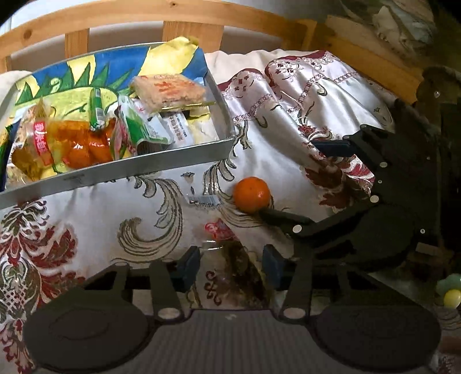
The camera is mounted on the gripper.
The small orange at (252, 194) or the wooden bed rail at (202, 19): which one is farther away from the camera?
The wooden bed rail.
how wide would u say the small orange at (252, 194) is
0.033 meters.
Kindly provide the distance between the wooden bed rail at (202, 19) and the small orange at (252, 194).
0.355 meters.
